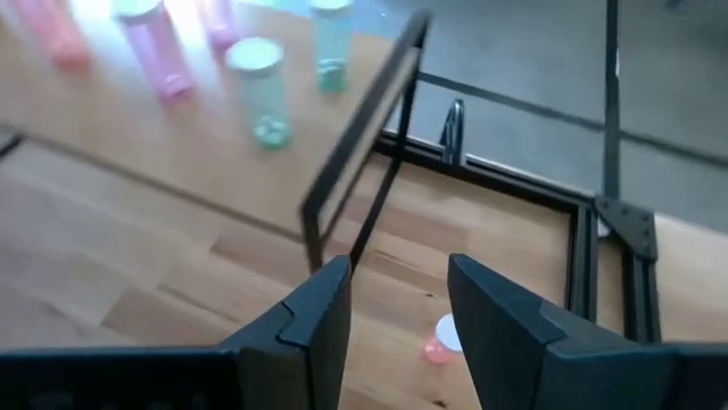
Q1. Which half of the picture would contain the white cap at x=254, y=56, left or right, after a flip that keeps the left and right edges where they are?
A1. left

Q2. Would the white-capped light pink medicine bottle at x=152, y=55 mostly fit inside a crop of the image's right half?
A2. no

